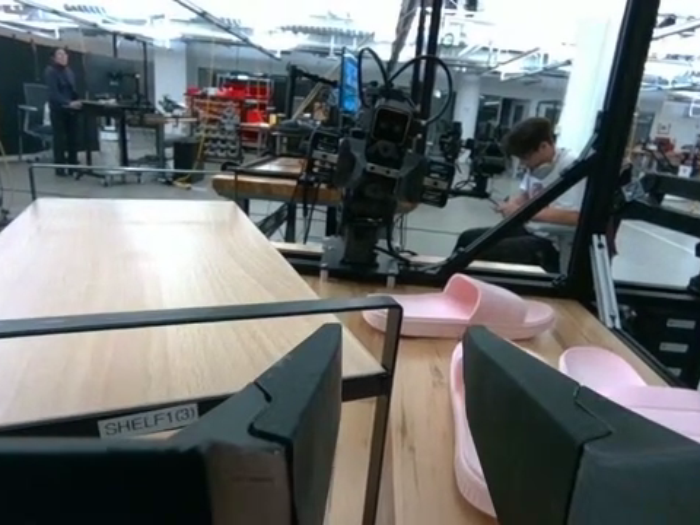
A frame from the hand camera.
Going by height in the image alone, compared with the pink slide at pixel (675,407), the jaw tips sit higher.
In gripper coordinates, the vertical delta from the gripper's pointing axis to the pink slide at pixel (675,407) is 17.5 cm down.
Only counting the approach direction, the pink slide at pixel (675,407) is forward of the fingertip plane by 21.3 cm.
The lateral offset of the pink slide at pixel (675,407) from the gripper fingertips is 23.3 cm to the right.
